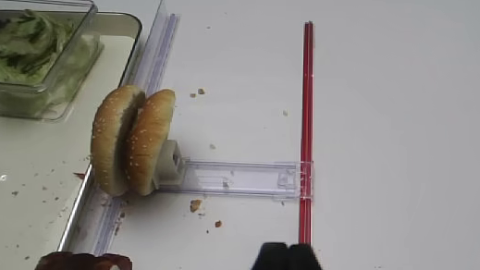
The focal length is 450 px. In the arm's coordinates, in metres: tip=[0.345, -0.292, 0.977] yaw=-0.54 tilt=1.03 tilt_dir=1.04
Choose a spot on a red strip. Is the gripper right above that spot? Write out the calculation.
Red strip: at (306, 113)
Going straight down, the gripper lands: below the picture
Gap right in the picture ≈ 0.016 m
Gap up in the picture ≈ 0.255 m
Picture right, in the arm's axes = (cos(yaw), sin(yaw)) = (cos(-0.54), sin(-0.54)) = (0.858, -0.514)
Picture up, in the arm's axes = (-sin(yaw), cos(yaw)) = (0.514, 0.858)
Move = gap right × picture right + gap up × picture up = 0.016 × (0.858, -0.514) + 0.255 × (0.514, 0.858) = (0.145, 0.211) m
New position = tip + move = (0.345, -0.292) + (0.145, 0.211) = (0.490, -0.081) m
Length of the move = √(0.145² + 0.211²) = 0.256 m
Lined up (within 0.02 m)? 0.256 ≥ 0.02, so no
